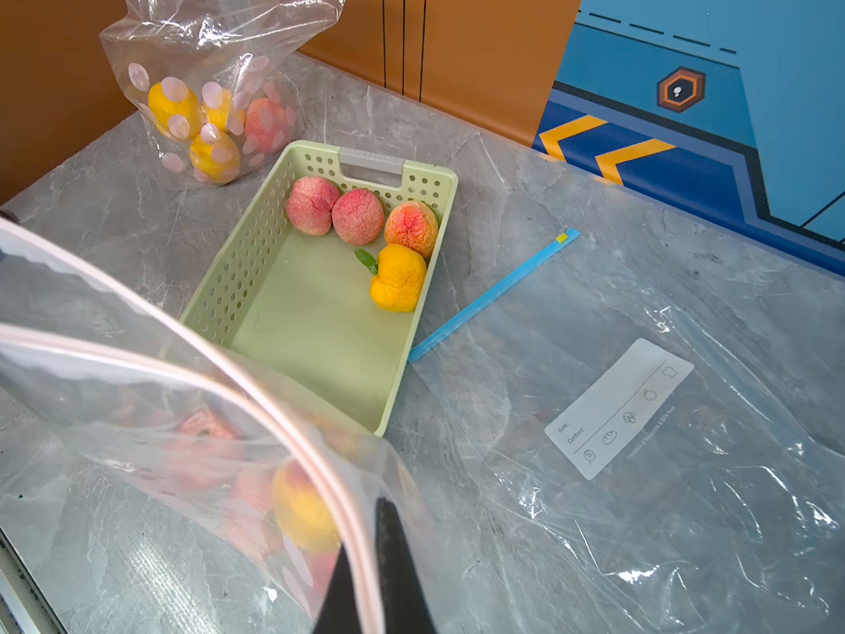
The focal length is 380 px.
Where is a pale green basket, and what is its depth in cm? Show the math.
Location: (280, 303)
Edge pixels: (283, 373), (403, 160)
Apparent span = √((403 - 283)² + (373 - 160)²) = 244 px
Actual span ≈ 26.1 cm
Distance from the camera = focal length · actual span / apparent span = 380 · 26.1 / 244 = 40.6 cm
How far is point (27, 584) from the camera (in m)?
0.335
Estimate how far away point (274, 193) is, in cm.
44.3
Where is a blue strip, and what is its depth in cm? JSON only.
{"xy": [556, 247], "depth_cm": 46.1}
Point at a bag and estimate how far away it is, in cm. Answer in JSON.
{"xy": [198, 46], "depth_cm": 40.3}
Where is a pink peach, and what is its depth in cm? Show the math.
Location: (358, 209)
Edge pixels: (335, 229), (381, 206)
Apparent span = √((381 - 335)² + (229 - 206)²) = 51 px
Actual span ≈ 6.0 cm
Distance from the camera = focal length · actual span / apparent span = 380 · 6.0 / 51 = 44.7 cm
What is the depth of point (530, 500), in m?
0.338
